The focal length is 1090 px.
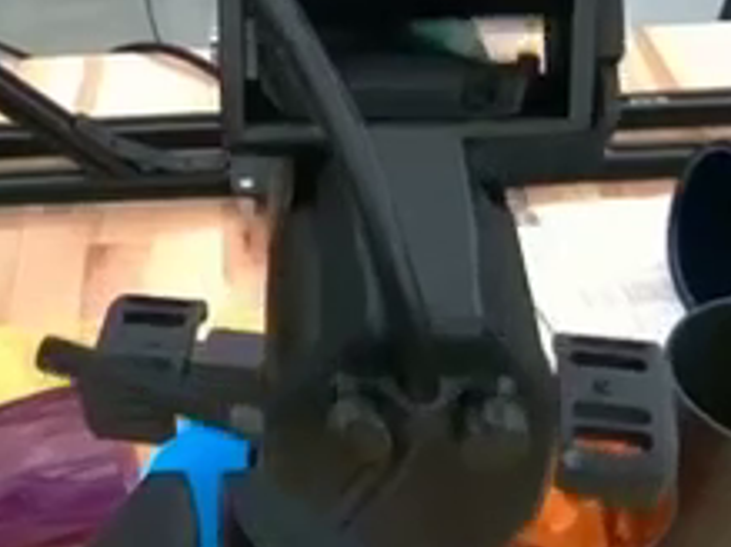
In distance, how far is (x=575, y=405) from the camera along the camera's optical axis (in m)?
0.344

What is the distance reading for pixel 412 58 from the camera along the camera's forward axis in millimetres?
239

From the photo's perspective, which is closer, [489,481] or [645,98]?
[489,481]

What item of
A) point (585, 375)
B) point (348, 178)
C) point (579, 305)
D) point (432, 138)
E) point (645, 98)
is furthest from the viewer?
point (645, 98)

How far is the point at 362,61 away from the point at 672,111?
2.075 feet

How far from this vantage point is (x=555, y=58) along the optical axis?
24.0 centimetres

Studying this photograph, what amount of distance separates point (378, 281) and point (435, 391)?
0.074 ft

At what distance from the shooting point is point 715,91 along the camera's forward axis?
84.2cm

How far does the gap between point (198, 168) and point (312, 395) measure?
22.03 inches

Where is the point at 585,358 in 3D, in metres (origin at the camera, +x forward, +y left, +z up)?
(0.358, -0.065, -0.027)

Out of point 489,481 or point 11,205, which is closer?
point 489,481

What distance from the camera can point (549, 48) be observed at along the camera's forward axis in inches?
9.55

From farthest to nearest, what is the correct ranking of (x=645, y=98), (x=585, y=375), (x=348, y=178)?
(x=645, y=98) → (x=585, y=375) → (x=348, y=178)

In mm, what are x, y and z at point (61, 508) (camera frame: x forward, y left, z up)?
(510, 148, -115)

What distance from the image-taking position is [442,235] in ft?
0.693

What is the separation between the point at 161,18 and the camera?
2.385 m

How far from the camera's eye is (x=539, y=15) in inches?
9.50

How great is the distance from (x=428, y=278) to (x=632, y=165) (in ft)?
2.014

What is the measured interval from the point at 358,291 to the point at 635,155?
616 mm

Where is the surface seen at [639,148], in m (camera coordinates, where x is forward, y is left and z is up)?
(0.802, -0.179, 0.084)

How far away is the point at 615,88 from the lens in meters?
0.239

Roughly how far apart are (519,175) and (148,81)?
66.4cm

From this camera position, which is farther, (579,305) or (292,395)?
(579,305)
